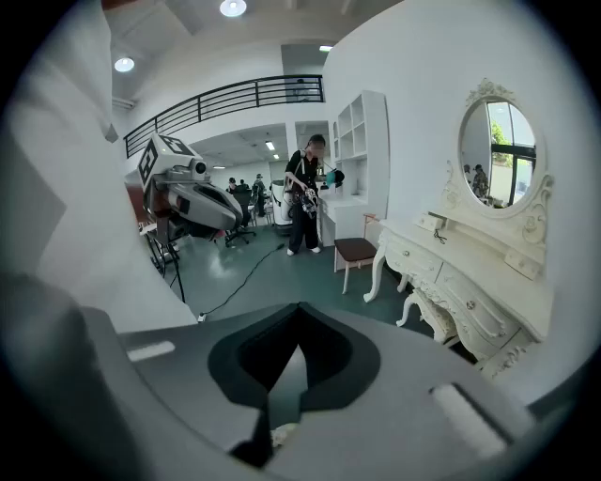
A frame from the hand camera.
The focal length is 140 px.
how far away is the point at 368,195 from the camera in this shot

About 135 cm.

Compared with the point at 258,285, is the point at 286,211 farther from the camera?

yep

Tell me which of the point at 411,239 and the point at 370,249 sits nearer to the lens.

It's the point at 411,239.

Tell me how much more distant the point at 279,217 is than the point at 392,193.

by 110 cm

How far off is the point at 370,249 from the point at 392,193?

About 64 cm, straight-line.

How far would I have to move to get from the point at 411,239 to the point at 368,195 in a straight line?

Just about 84 cm.

